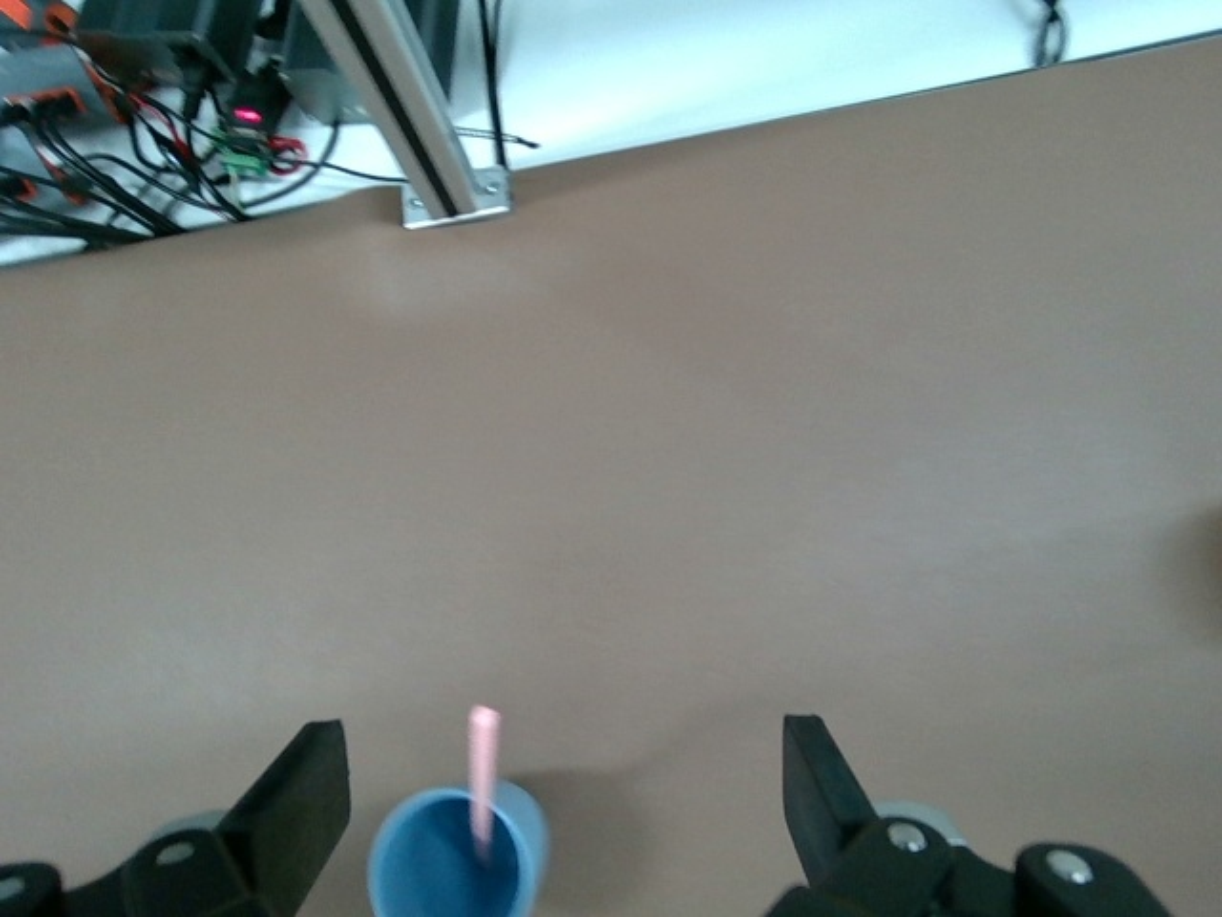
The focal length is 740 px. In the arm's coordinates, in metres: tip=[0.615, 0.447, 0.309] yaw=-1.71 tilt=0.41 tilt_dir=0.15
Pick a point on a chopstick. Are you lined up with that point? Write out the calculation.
Chopstick: pixel (482, 770)
Where the gripper would land: (657, 694)
Gap right in the picture ≈ -0.074 m
Gap up in the picture ≈ -0.031 m
Picture right, in the arm's axes = (cos(yaw), sin(yaw)) = (cos(-1.71), sin(-1.71)) = (-0.139, -0.990)
Picture up, in the arm's axes = (-sin(yaw), cos(yaw)) = (0.990, -0.139)
Move = gap right · picture right + gap up · picture up = -0.074 · (-0.139, -0.990) + (-0.031) · (0.990, -0.139) = (-0.020, 0.078) m
Goal = tip + move = (0.615, 0.447) + (-0.020, 0.078) = (0.595, 0.525) m
Length of the move = √((-0.020)² + 0.078²) = 0.081 m
Lined up (within 0.02 m)? 0.081 ≥ 0.02, so no
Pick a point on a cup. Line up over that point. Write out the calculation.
Cup: pixel (461, 856)
Where the gripper would land: (657, 694)
Gap right in the picture ≈ -0.106 m
Gap up in the picture ≈ -0.082 m
Picture right, in the arm's axes = (cos(yaw), sin(yaw)) = (cos(-1.71), sin(-1.71)) = (-0.139, -0.990)
Picture up, in the arm's axes = (-sin(yaw), cos(yaw)) = (0.990, -0.139)
Move = gap right · picture right + gap up · picture up = -0.106 · (-0.139, -0.990) + (-0.082) · (0.990, -0.139) = (-0.066, 0.116) m
Goal = tip + move = (0.615, 0.447) + (-0.066, 0.116) = (0.549, 0.563) m
Length of the move = √((-0.066)² + 0.116²) = 0.133 m
Lined up to begin with (within 0.02 m)? 0.133 ≥ 0.02, so no
